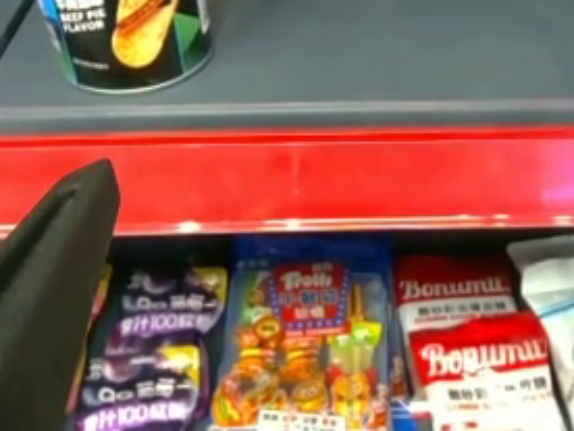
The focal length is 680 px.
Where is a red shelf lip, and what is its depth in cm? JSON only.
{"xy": [535, 175], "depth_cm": 26.5}
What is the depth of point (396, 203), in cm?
26.7
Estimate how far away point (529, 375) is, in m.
0.599
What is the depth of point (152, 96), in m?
0.272
